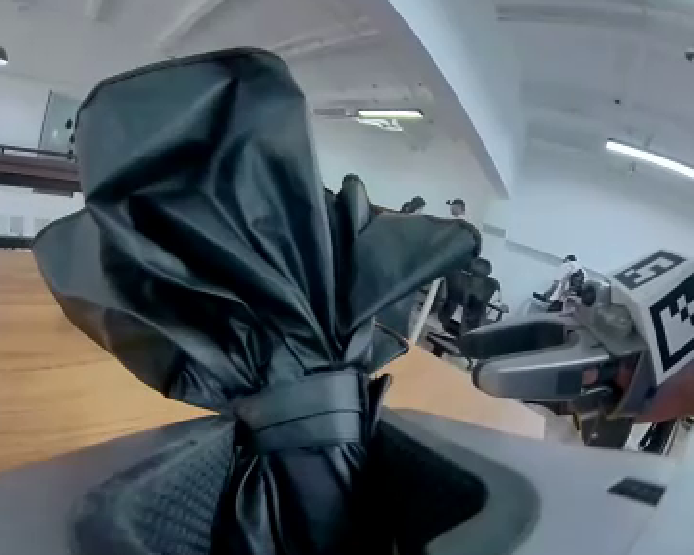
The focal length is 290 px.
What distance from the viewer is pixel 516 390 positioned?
191mm

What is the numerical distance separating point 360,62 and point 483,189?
2798 mm

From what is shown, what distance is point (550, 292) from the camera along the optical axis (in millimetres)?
4023

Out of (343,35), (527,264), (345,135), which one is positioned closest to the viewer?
(343,35)

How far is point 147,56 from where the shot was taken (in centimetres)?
377.6

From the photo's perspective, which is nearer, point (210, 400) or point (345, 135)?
point (210, 400)

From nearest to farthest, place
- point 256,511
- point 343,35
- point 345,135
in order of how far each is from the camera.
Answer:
point 256,511 < point 343,35 < point 345,135

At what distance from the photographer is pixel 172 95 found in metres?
0.073

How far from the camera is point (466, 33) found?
1.816 metres

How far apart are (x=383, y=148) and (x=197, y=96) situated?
19.135 feet

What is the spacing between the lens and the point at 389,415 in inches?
3.55

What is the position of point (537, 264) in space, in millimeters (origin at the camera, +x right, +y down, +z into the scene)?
(3006, -199, 4288)

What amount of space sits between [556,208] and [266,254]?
5.288 m

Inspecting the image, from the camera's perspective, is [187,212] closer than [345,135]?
Yes

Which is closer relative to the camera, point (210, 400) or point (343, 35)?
point (210, 400)

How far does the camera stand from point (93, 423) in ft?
0.712

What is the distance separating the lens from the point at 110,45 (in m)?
3.178

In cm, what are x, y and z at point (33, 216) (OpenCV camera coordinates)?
(-536.8, -108.2, 323.1)

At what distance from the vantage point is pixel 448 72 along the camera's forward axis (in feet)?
5.681

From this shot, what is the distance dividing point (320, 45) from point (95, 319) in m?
4.796

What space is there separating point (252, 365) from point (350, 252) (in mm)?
49

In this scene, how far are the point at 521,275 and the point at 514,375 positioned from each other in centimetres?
500.6

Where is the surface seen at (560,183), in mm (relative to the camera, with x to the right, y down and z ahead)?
(3359, -1422, 4012)
